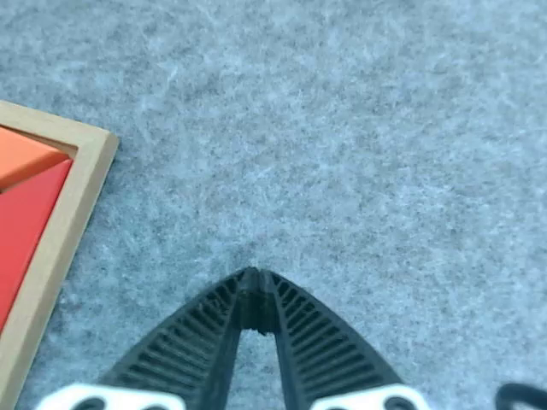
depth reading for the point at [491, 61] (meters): 0.144
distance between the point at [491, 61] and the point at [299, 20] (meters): 0.075
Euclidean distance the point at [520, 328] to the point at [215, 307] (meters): 0.099
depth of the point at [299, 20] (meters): 0.158
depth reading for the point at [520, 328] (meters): 0.126
